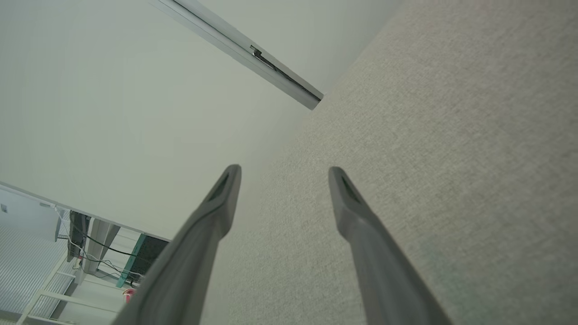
Please tell me the depth of the spot at 420,79 as seen from the camera.
A: 4.6 inches
B: 8.0 inches
C: 14.0 inches
D: 2.6 inches
B
Camera-to-spot at 425,155 range?
A: 3.7 inches
B: 6.4 inches
B
how about the spot at 448,20, is it farther than 4 inches from the camera
A: Yes
B: No
A
What depth would a depth sensor at the camera report for the spot at 247,156?
A: 32.3 inches
B: 48.2 inches
A
how far away is the spot at 178,39 from the camera in this shot
A: 22.9 inches
B: 11.0 inches
A
How much distance separates the camera from the spot at 204,109?
A: 27.7 inches
B: 17.6 inches
C: 11.2 inches
D: 7.1 inches
A
Determine whether the spot at 235,180 is located at a distance greater than 6.4 inches from the camera.
A: Yes
B: No
B
